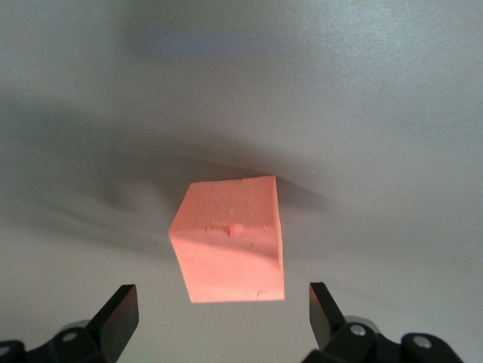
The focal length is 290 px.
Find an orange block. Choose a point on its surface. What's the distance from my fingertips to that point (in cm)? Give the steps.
Where the fingertips would meet: at (224, 289), depth ≈ 16.4 cm
Orange block: at (230, 237), depth ≈ 16.5 cm
Ahead = object depth − fingertip depth = 16.5 − 16.4 = 0.1 cm
Right of the fingertips ≈ 0.4 cm
Down from the fingertips ≈ -2.9 cm
Straight-line distance = √(ahead² + right² + down²) = √(0.1² + 0.4² + (-2.9)²) = 2.9 cm
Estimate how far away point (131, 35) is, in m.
0.173
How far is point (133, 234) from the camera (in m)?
0.250
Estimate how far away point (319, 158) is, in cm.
20.1
